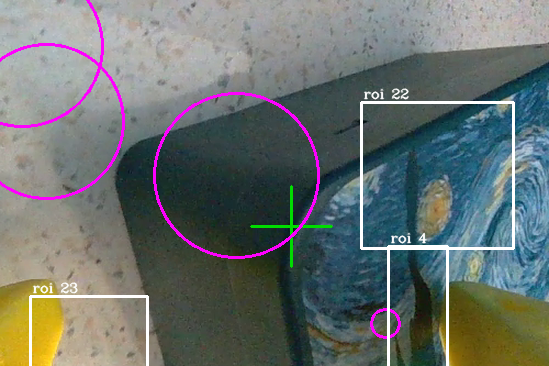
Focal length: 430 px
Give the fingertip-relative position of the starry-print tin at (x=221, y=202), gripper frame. 5 mm left / 27 mm up / 0 mm back
